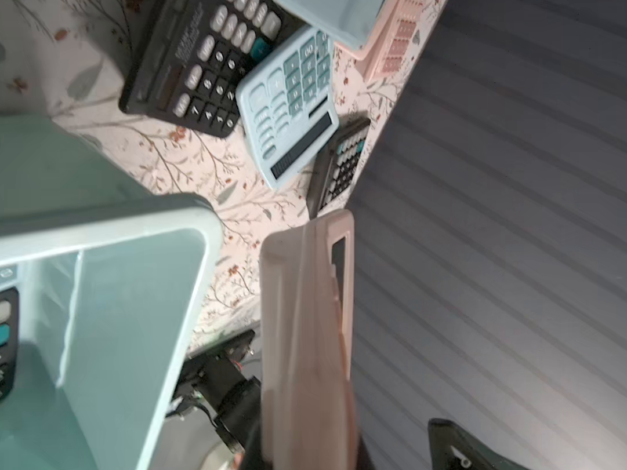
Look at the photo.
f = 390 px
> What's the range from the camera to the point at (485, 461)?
222 mm
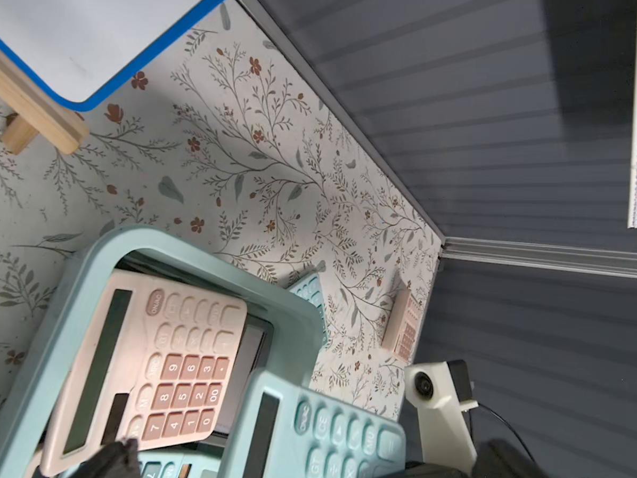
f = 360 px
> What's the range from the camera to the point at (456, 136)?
563 mm
